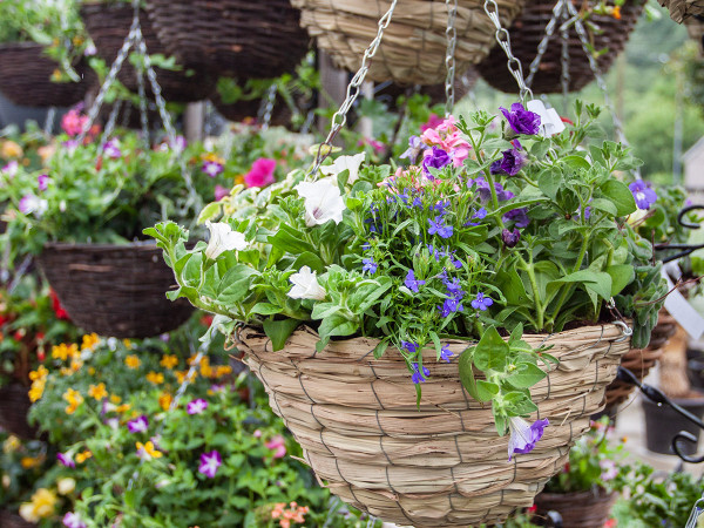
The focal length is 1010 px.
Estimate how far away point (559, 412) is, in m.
1.057
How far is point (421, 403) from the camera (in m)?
1.015
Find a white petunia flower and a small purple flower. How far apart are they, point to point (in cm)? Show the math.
White petunia flower: at (322, 202), depth: about 106.5 cm
Small purple flower: at (521, 120), depth: about 104.4 cm
Difference across the image: about 22.4 cm
Depth difference = 106.5 - 104.4 = 2.1 cm
Distance = sqrt(difference across the image^2 + depth difference^2) = sqrt(22.4^2 + 2.1^2) = 22.5 cm
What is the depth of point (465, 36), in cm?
143.6
